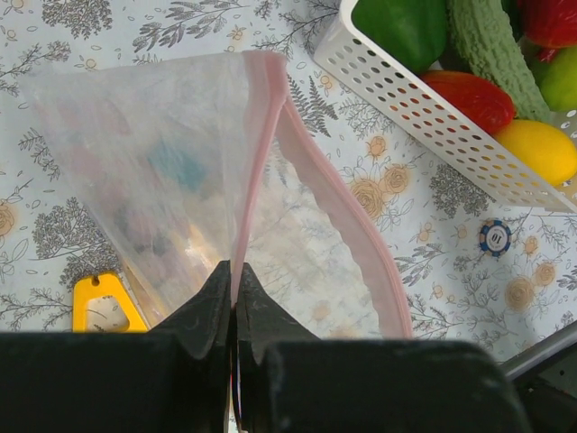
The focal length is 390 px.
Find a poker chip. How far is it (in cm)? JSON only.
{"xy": [494, 232], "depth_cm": 42.2}
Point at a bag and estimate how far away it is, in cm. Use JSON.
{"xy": [205, 193], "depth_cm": 30.6}
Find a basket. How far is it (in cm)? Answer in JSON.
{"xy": [351, 56], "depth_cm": 32.3}
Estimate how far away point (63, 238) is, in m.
0.33
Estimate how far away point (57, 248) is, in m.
0.33
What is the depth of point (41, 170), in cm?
32.3
